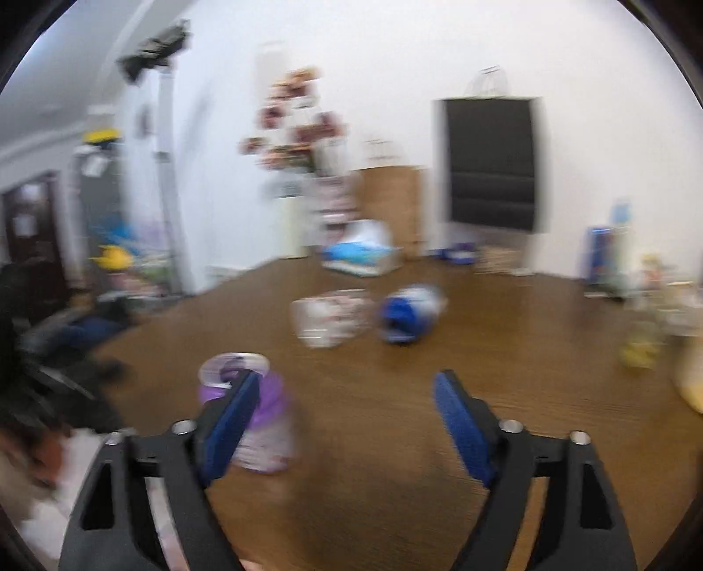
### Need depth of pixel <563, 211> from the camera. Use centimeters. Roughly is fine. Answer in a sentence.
Pixel <563, 211> is at a depth of 53 cm.

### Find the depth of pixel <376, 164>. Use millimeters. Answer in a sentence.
From the lens, pixel <376, 164> is about 747 mm away.

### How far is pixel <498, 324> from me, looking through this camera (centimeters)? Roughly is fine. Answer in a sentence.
Pixel <498, 324> lies at roughly 40 cm from the camera.

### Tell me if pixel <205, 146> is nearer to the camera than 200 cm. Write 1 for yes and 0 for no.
1

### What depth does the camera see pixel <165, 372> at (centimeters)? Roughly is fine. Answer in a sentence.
From the lens, pixel <165, 372> is about 32 cm away.

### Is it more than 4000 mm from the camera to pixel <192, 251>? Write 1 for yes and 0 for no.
0

